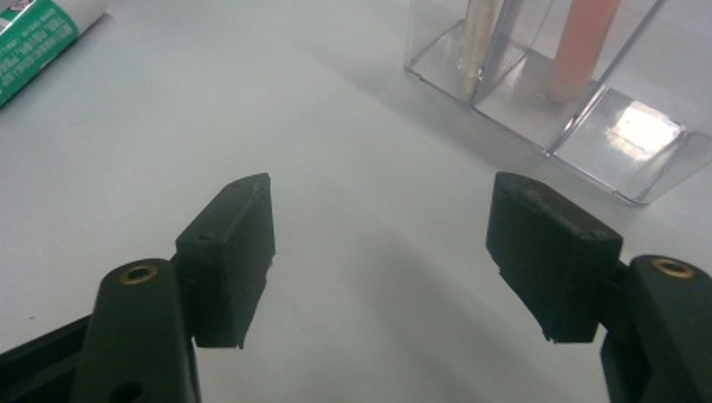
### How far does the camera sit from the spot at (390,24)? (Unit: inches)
Looks like 8.2 in.

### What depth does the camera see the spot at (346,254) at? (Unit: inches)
5.5 in.

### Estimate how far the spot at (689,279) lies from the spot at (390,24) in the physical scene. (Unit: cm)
Around 18.8 cm, point to point.

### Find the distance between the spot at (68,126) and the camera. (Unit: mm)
The spot at (68,126) sits about 171 mm away.

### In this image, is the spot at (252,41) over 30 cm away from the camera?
No.

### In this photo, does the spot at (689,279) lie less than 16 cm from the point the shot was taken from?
Yes.

